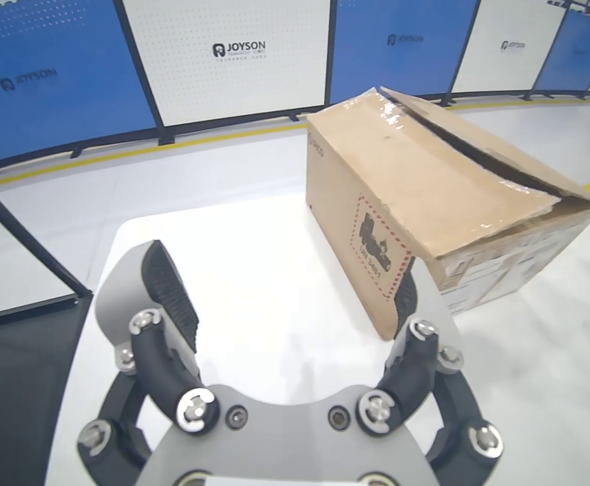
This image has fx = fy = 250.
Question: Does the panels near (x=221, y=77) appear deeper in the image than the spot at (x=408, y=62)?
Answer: no

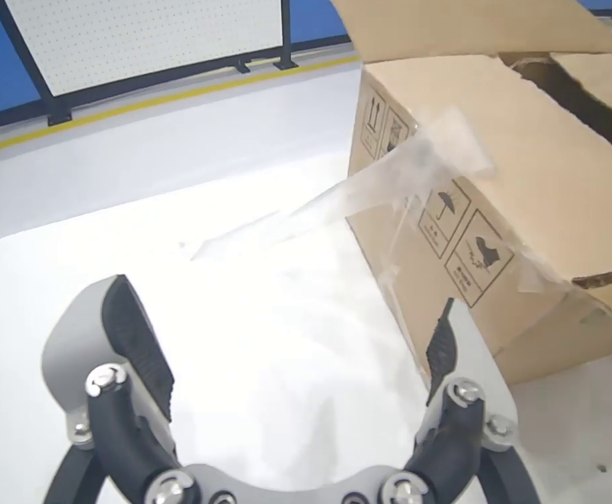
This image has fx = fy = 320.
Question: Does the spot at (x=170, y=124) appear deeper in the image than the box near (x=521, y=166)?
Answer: yes

